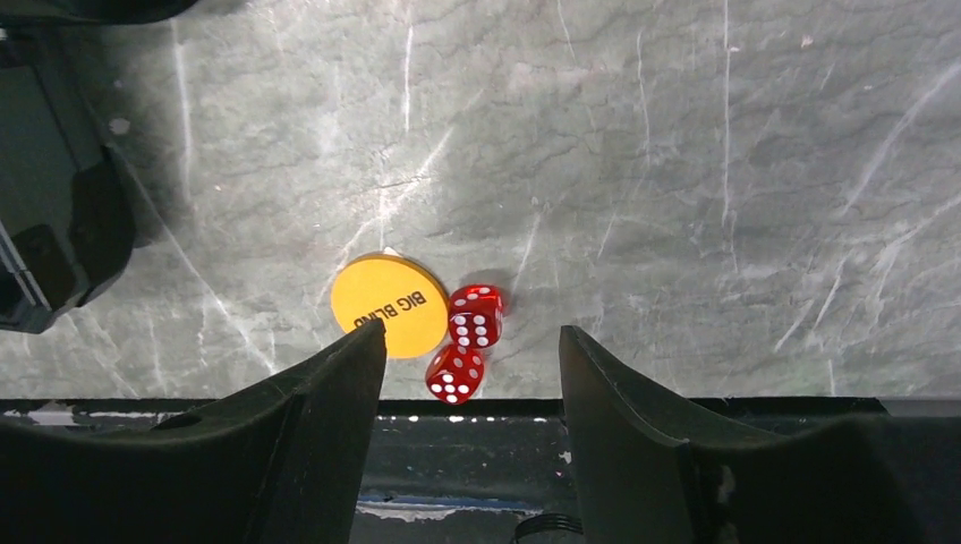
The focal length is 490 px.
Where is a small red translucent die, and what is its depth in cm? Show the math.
Position in the image: (455, 371)
Edges: (432, 361), (479, 385)
Size in the image = sqrt((479 - 432)^2 + (385 - 361)^2) = 53 px
True size: about 2.1 cm
Depth = focal length * true size / size in the image = 490 * 2.1 / 53 = 19.4 cm
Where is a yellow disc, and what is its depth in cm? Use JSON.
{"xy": [385, 289], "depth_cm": 18.9}
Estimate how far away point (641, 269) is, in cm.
17.2
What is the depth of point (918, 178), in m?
0.143
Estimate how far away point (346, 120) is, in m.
0.160
